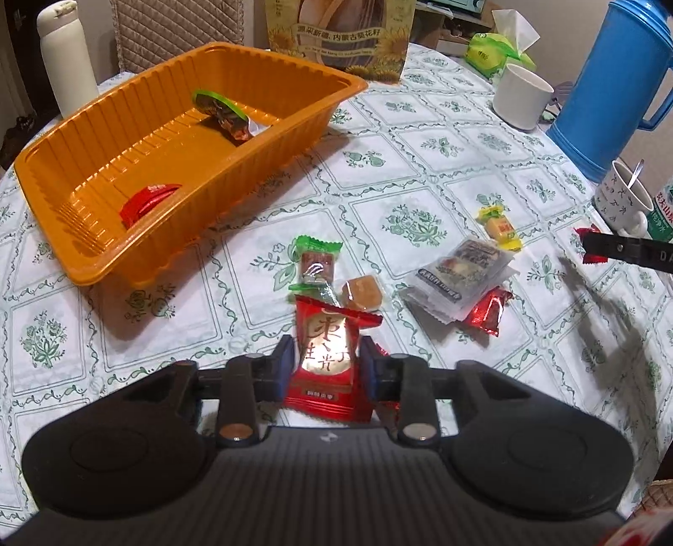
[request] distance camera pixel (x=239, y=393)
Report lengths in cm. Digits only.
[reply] 7.6
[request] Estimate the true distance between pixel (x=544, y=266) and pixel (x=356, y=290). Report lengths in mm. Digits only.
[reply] 186
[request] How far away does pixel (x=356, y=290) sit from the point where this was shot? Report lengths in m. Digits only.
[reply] 0.188
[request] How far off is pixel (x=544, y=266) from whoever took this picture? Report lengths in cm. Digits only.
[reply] 23.7
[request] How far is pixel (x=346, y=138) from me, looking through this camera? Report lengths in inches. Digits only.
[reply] 11.7
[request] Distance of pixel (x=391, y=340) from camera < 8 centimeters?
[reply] no
